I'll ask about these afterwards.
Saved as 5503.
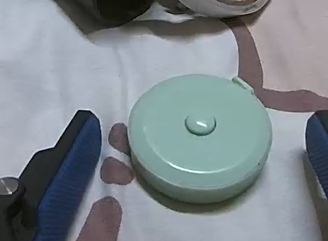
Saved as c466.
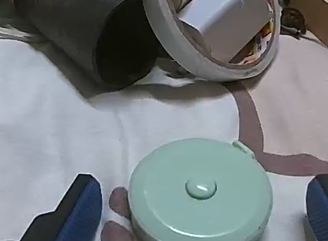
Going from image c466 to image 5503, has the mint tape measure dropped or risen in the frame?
risen
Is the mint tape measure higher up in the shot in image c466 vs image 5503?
no
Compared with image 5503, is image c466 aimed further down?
no
